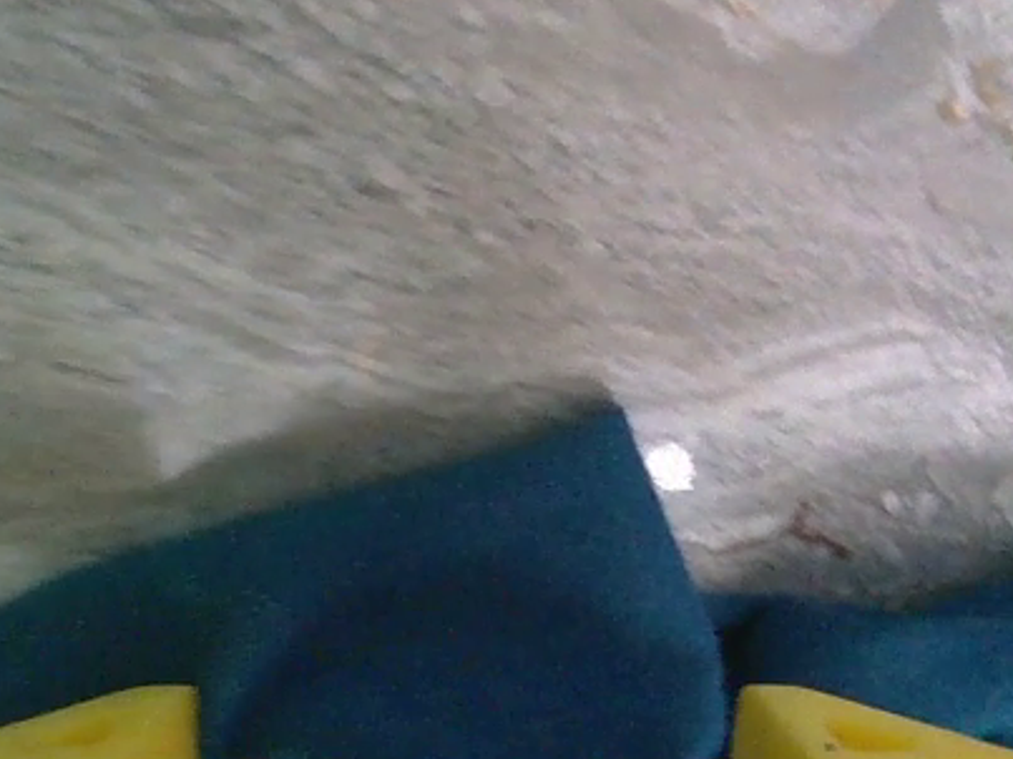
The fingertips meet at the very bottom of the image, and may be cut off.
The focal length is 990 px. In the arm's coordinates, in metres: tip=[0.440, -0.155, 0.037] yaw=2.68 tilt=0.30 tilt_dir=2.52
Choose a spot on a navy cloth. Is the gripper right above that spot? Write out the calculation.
Navy cloth: at (468, 677)
Where the gripper would land: (462, 724)
Error right in the picture ~ 0.001 m
Error up in the picture ~ 0.002 m
Picture right, in the arm's axes = (cos(yaw), sin(yaw)) = (cos(2.68), sin(2.68)) = (-0.895, 0.445)
Picture up, in the arm's axes = (-sin(yaw), cos(yaw)) = (-0.445, -0.895)
Move = error right * picture right + error up * picture up = 0.001 * (-0.895, 0.445) + 0.002 * (-0.445, -0.895) = (-0.002, -0.001) m
Target = tip + move = (0.440, -0.155) + (-0.002, -0.001) = (0.438, -0.156) m
Length of the move = sqrt((-0.002)**2 + (-0.001)**2) = 0.002 m
Lined up (within 0.02 m)? 0.002 < 0.02, so yes
